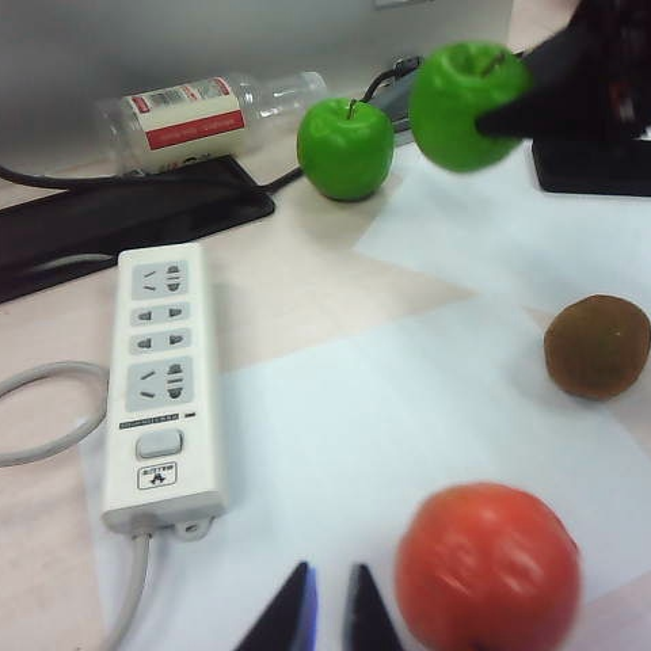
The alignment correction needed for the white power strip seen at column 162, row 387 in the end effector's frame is 119 mm left and 114 mm down.
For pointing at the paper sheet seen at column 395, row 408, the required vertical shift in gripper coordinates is down.
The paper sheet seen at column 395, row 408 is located 282 mm from the end effector's fingertips.
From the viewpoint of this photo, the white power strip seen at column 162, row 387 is 339 mm away.
